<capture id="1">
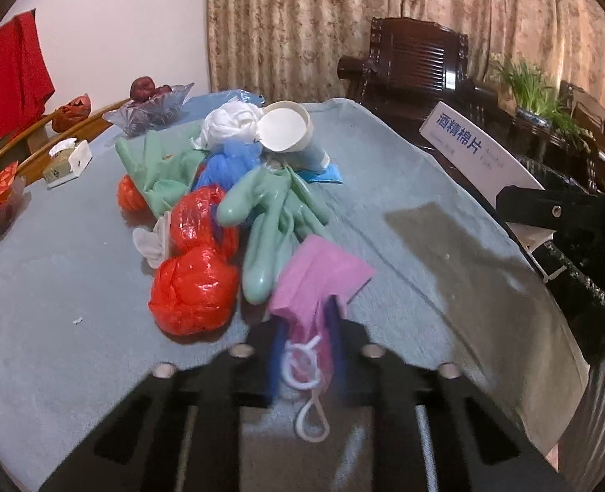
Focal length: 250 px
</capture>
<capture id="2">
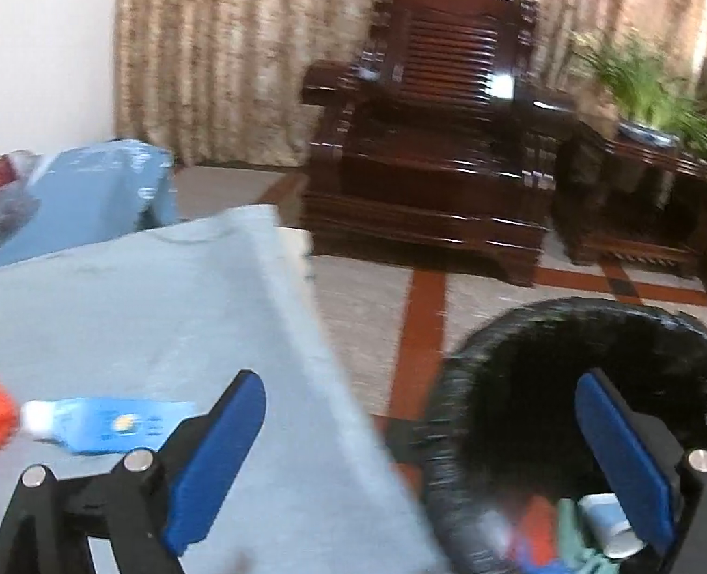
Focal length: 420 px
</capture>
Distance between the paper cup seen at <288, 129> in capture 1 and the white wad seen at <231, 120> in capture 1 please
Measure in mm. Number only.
52

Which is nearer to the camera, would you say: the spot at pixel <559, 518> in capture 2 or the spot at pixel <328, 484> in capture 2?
spot at pixel <328, 484> in capture 2

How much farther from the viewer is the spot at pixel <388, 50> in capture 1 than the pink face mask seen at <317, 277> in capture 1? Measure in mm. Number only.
1152

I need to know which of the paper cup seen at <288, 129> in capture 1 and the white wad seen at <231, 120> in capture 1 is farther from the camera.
paper cup

